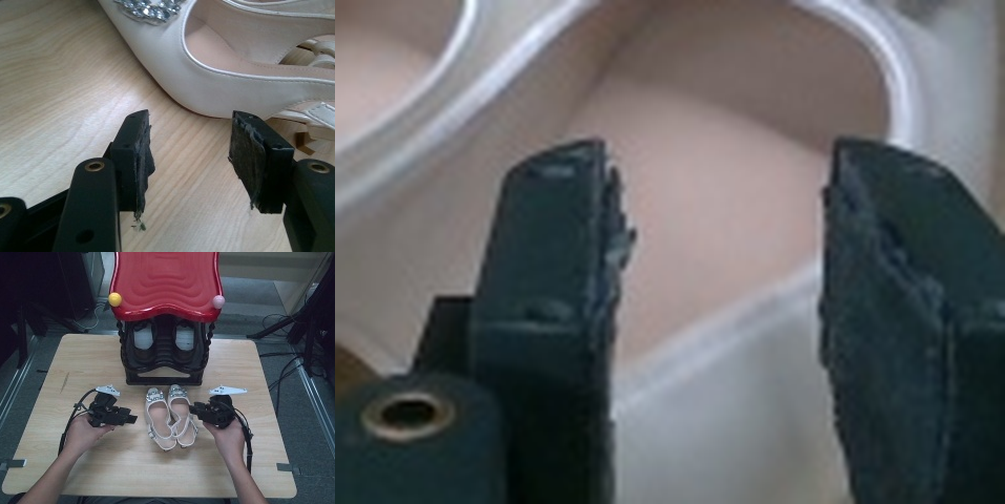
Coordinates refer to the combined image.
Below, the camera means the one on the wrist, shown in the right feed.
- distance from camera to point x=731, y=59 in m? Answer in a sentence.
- Relative to the camera, point x=731, y=59 sits at a depth of 0.206 m.
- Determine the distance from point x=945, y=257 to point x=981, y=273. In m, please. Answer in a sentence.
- Taking depth into account, point x=945, y=257 and point x=981, y=273 are 0.003 m apart.
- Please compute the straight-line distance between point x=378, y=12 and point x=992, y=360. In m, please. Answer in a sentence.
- As the crow flies, point x=378, y=12 to point x=992, y=360 is 0.172 m.
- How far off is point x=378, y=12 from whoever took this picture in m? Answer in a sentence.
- Along the camera's viewing axis, point x=378, y=12 is 0.219 m out.
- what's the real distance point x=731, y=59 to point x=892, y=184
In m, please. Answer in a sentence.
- Measured point to point, point x=731, y=59 and point x=892, y=184 are 0.115 m apart.
